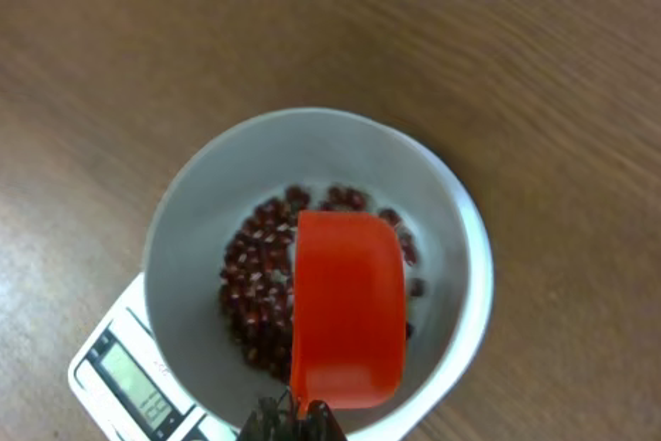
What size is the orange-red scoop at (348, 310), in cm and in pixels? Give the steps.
True size ~ 4.9 cm
Opposite edges: (346, 407), (352, 213)
Size in pixels = sqrt((352 - 346)**2 + (407 - 213)**2) = 194 px
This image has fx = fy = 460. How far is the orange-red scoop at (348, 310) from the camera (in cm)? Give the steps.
Distance from the camera = focal length * true size / size in pixels = 460 * 4.9 / 194 = 11.6 cm
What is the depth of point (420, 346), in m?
0.17
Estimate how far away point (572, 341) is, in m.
0.21
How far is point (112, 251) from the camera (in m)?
0.28
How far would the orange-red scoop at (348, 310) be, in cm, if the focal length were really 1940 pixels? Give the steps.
Distance from the camera = focal length * true size / size in pixels = 1940 * 4.9 / 194 = 49.0 cm
